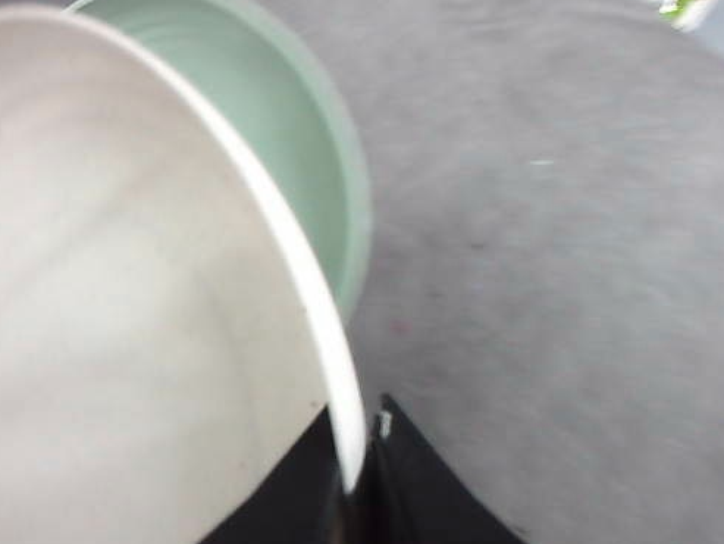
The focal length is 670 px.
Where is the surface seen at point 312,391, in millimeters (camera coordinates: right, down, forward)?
(-10, 24, 131)

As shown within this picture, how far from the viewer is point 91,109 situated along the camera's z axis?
0.529 feet

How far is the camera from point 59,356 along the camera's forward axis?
17.7cm

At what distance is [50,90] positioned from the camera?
6.49 inches

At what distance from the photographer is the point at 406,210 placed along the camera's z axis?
467 mm

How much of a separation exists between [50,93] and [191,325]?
0.069 m

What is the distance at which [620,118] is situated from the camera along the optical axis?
0.570 meters

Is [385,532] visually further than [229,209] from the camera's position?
No

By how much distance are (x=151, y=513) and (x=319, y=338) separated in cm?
7.6

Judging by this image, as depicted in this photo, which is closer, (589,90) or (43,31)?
(43,31)

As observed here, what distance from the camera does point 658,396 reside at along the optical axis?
433 mm

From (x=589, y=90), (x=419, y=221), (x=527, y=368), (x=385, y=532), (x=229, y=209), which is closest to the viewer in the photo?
(x=385, y=532)

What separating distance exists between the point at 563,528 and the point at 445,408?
0.090m

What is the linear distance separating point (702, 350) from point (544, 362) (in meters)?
0.121

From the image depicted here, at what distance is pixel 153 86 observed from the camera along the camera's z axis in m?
0.146

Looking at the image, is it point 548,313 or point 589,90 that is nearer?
point 548,313

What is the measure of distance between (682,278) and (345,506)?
45.6 centimetres

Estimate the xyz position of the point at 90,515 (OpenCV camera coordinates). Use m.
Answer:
(-0.068, 0.061, 0.168)

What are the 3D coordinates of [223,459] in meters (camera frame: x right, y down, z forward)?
(-0.031, 0.042, 0.150)

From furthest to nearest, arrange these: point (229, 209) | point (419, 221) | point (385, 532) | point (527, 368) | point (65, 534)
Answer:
point (419, 221), point (527, 368), point (65, 534), point (229, 209), point (385, 532)

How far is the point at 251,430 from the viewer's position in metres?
0.146

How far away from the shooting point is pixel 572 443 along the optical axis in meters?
0.402

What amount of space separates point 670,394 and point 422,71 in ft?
1.012
